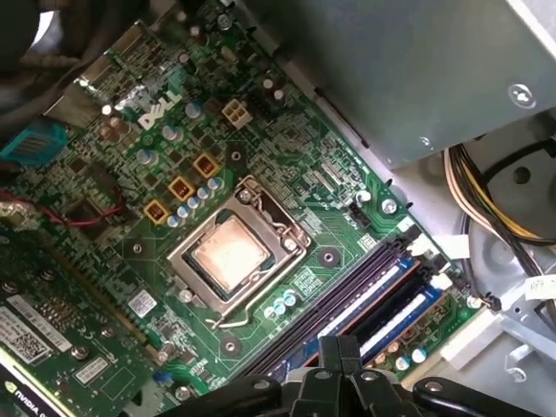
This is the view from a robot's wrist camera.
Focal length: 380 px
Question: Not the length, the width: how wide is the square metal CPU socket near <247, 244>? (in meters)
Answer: Around 0.067 meters across.

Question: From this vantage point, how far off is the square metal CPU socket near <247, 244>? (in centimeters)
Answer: I'd say 20.4 centimeters.

